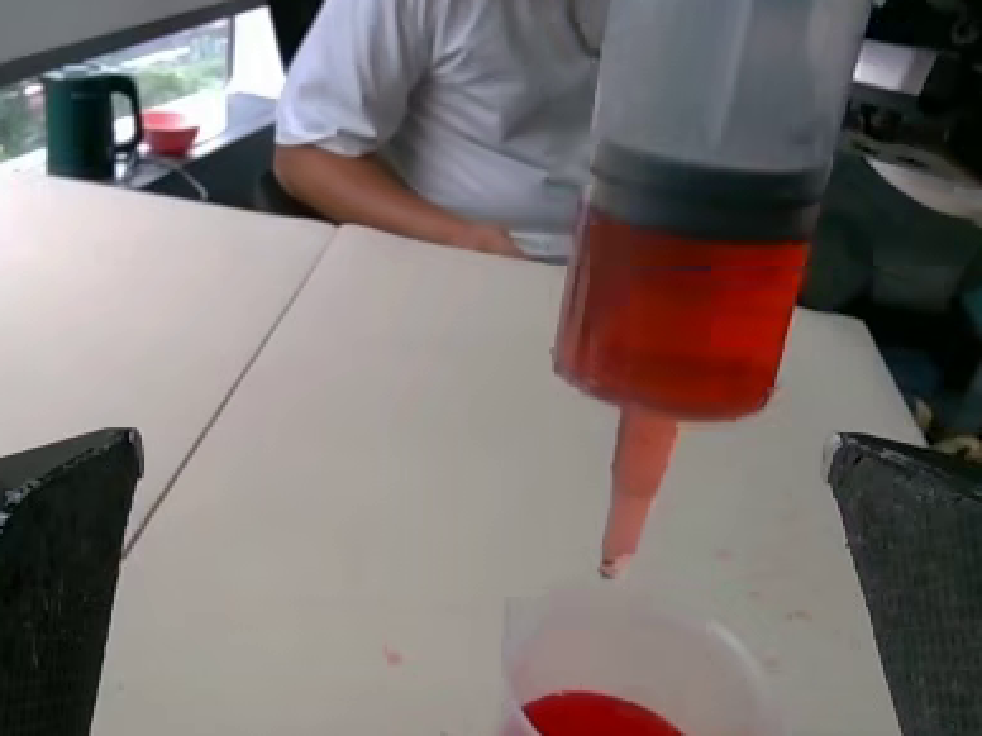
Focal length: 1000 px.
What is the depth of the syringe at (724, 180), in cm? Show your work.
Physical size ≈ 3.4 cm
Endpoints: (592, 160), (817, 194)
Size in the image = √((817 - 592)² + (194 - 160)²) = 228 px
Depth = focal length · physical size / size in the image = 1000 · 3.4 / 228 = 14.9 cm
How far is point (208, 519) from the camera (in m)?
0.431
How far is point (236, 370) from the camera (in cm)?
54.4
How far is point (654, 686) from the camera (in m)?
0.296
